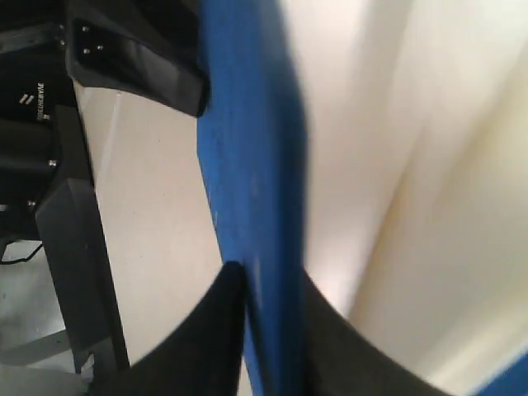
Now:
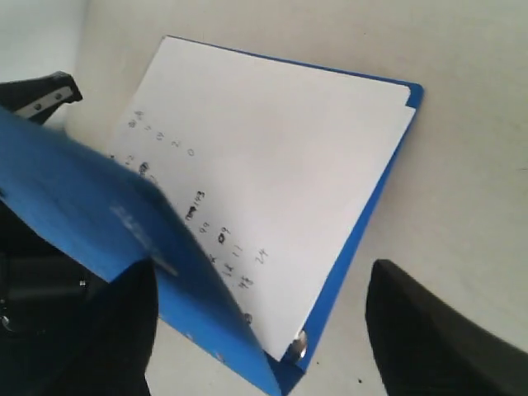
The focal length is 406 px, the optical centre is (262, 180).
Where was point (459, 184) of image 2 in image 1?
out of view
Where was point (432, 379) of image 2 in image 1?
on the gripper
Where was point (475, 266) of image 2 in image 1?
out of view
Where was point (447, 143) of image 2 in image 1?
out of view
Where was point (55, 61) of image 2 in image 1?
out of view
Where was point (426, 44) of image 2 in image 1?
out of view
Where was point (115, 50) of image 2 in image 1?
out of view
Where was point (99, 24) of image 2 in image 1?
out of view
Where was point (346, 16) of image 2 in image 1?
out of view
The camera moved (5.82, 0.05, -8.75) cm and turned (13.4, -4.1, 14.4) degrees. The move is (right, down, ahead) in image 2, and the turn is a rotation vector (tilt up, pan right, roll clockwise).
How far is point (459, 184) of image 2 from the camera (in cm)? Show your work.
In image 1: out of view, so can't triangulate
Estimated depth ≈ 18.2 cm
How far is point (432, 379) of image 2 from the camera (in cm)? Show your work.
In image 1: it moves with the camera, so can't triangulate
Estimated depth ≈ 8.1 cm
